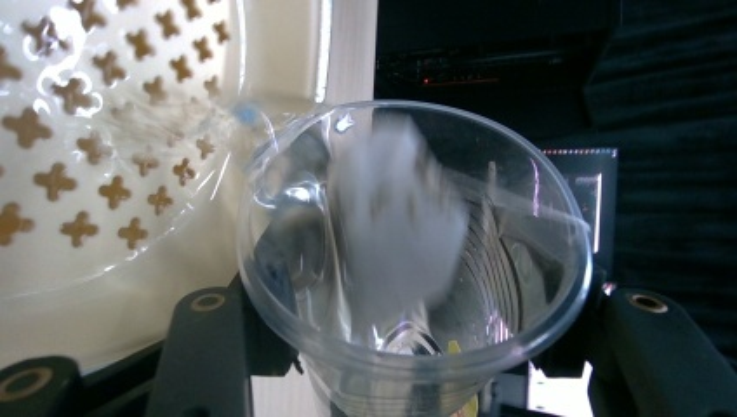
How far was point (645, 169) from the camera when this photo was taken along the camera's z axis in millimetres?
1768

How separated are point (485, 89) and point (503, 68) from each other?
140 millimetres

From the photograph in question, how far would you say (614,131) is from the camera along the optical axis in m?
1.788

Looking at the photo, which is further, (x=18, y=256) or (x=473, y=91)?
(x=473, y=91)

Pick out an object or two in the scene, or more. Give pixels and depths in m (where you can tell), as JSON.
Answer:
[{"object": "cup", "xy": [531, 218]}, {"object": "insert", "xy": [87, 131], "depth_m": 0.177}]

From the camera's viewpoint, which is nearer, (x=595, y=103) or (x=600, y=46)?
(x=600, y=46)

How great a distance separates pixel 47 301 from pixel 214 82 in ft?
0.512

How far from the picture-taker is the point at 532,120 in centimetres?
174.1

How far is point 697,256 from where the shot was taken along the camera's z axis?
5.787 feet

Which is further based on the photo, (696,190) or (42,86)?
(696,190)

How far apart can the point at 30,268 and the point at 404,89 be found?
215.7 centimetres

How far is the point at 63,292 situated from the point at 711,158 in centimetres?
228.5

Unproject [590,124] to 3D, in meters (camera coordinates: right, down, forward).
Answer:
(1.039, -0.393, 1.757)

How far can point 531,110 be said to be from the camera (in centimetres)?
181.4

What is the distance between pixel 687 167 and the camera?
1.720 m

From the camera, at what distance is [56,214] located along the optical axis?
0.168 m

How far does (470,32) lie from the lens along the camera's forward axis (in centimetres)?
156.8

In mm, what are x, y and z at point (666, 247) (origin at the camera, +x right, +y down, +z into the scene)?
(1432, 190, 1797)
